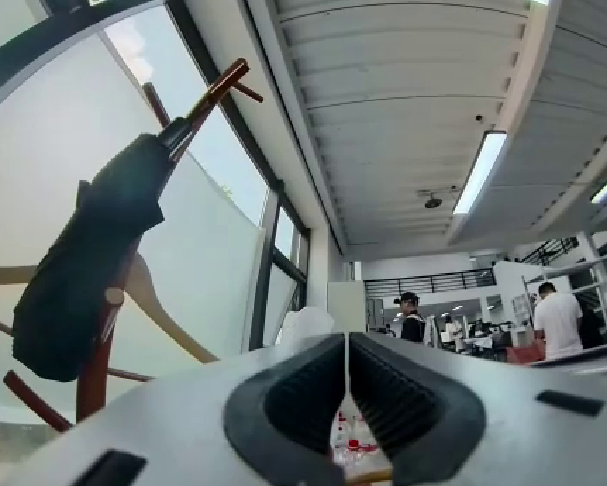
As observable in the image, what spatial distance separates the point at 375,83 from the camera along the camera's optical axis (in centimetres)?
130.6

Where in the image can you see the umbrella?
(80, 259)

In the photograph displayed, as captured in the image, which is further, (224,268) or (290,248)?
(290,248)

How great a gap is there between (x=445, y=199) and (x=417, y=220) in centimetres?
56.8

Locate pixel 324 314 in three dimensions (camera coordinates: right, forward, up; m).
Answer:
(0.104, 1.090, -0.378)

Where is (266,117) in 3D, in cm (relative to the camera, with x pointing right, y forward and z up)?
(-29.3, 141.3, 90.5)

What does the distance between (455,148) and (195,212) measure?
90.56 inches

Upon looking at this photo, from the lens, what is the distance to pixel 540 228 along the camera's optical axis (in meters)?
2.44

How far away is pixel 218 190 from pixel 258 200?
1.834 feet

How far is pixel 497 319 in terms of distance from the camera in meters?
3.53

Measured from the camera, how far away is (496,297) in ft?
12.21

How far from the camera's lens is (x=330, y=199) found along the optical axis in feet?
7.82

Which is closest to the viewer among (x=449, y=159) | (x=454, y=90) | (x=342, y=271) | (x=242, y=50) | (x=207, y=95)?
(x=207, y=95)

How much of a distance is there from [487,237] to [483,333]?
8.143 feet

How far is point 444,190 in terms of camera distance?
221.5 centimetres

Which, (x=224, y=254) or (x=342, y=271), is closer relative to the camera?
(x=224, y=254)

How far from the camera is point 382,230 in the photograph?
3.17 meters

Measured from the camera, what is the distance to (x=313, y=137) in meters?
1.77
